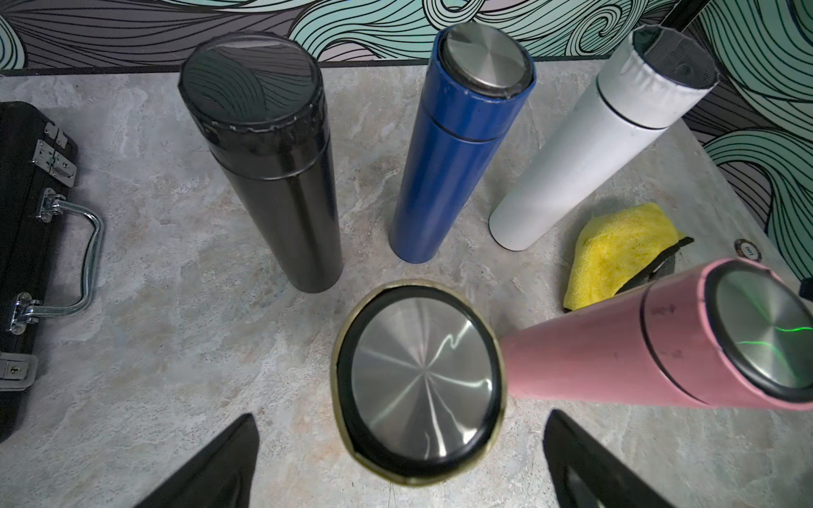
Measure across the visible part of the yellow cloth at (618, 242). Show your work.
Physical size: about 14.9 cm
Opposite edges: (568, 286), (660, 208)
Size in the image = sqrt((660 - 568)^2 + (286 - 208)^2) = 121 px
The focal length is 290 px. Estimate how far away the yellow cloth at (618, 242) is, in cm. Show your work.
Distance = focal length * physical size / size in the image = 290 * 14.9 / 121 = 35.7 cm
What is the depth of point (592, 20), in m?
0.547
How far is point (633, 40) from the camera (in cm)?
18.9
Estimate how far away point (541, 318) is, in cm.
35.2
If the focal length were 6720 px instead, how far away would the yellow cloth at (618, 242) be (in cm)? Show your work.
Distance = focal length * physical size / size in the image = 6720 * 14.9 / 121 = 827.5 cm
